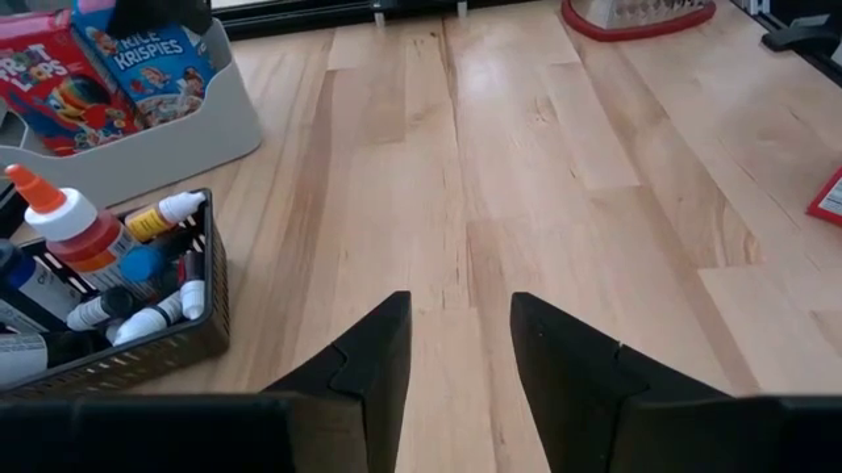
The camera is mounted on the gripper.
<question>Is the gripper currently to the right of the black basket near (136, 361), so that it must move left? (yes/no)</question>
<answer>Yes.</answer>
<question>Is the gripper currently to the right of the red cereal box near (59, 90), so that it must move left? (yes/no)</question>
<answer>Yes.</answer>
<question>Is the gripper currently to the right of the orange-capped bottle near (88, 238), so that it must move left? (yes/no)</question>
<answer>Yes.</answer>
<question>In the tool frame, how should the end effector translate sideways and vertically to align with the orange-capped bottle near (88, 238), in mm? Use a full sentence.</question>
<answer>The alignment correction needed for the orange-capped bottle near (88, 238) in the gripper frame is 194 millimeters to the left and 22 millimeters down.</answer>
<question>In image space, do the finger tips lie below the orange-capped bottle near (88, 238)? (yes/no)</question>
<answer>Yes.</answer>
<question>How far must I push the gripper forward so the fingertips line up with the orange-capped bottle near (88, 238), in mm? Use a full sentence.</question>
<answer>The fingertips would come level with the orange-capped bottle near (88, 238) after a forward move of 120 millimeters.</answer>
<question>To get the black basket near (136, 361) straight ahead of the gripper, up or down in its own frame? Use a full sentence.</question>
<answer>For pointing at the black basket near (136, 361), the required vertical shift in the gripper frame is down.</answer>
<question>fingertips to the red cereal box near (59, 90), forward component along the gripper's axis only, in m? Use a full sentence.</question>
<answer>The approach-axis offset between the TCP and the red cereal box near (59, 90) is 0.272 meters.</answer>
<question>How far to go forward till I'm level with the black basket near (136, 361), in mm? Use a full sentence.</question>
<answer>The along-axis distance from the fingertips to the black basket near (136, 361) works out to 97 millimeters.</answer>
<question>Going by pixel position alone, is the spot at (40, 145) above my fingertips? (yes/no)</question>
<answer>Yes.</answer>
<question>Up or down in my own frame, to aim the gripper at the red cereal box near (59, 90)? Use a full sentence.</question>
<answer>In the gripper frame, pointing straight at the red cereal box near (59, 90) requires the gripper to move up.</answer>
